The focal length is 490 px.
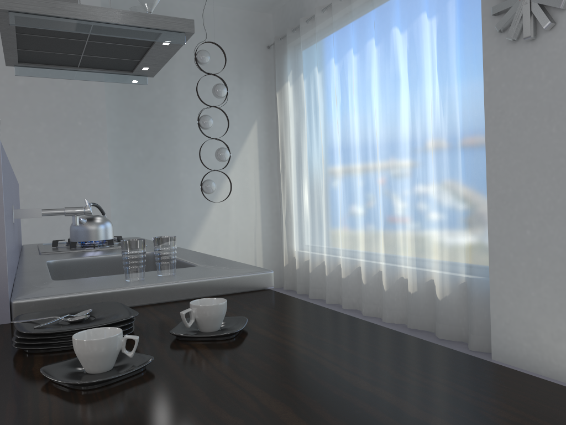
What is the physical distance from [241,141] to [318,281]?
198 cm

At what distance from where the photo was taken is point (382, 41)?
13.9 ft

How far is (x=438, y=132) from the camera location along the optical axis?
370 cm

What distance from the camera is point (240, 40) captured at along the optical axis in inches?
239

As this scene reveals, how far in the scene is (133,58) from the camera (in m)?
3.04

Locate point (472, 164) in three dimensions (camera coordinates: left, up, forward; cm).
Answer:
(-133, 33, 343)

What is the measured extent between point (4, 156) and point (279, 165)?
4910mm

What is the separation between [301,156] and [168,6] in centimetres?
231

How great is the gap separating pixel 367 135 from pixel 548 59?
6.07 ft

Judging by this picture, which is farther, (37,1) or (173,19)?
(173,19)

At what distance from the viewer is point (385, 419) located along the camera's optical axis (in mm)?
601

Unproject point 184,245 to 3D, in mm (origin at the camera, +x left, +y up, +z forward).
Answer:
(1157, -386, 5747)

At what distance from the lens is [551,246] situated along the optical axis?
289 cm

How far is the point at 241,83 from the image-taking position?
6075 mm

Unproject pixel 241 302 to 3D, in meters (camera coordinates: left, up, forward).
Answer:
(0.11, -0.24, 1.34)

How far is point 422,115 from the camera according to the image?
390 centimetres

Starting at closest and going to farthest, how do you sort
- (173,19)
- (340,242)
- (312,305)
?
(312,305) < (173,19) < (340,242)

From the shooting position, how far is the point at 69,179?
4386mm

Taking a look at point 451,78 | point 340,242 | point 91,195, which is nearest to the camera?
point 451,78

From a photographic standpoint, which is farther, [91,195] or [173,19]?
[91,195]

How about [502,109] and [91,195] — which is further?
[91,195]

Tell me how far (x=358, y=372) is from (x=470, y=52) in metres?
3.20

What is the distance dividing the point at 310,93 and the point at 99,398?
4.95 m
